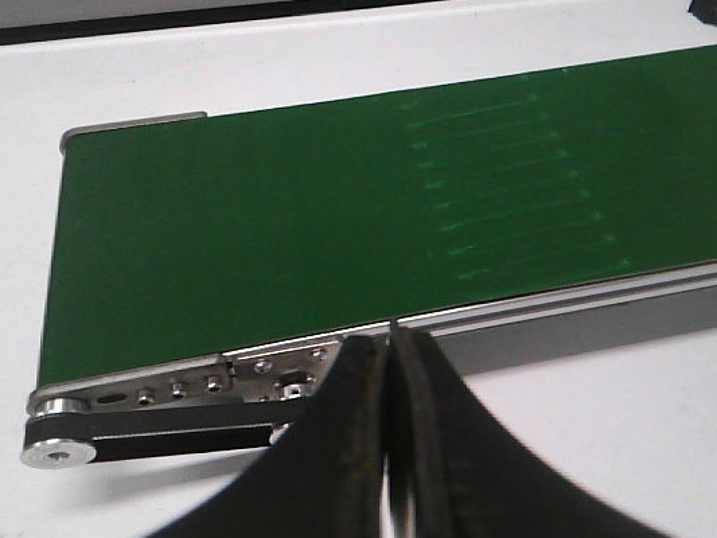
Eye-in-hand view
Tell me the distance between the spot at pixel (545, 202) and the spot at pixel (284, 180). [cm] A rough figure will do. Roughly 13 cm.
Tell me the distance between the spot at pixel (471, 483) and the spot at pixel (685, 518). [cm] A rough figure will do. Roughly 29 cm.
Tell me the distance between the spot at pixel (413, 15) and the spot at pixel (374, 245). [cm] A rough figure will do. Roughly 30 cm.
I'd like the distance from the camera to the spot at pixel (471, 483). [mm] Approximately 71 mm.
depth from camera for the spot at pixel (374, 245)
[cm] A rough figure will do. The spot at pixel (374, 245) sits about 32 cm away.
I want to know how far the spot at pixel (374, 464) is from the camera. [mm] The camera is 81 mm from the spot at pixel (374, 464).
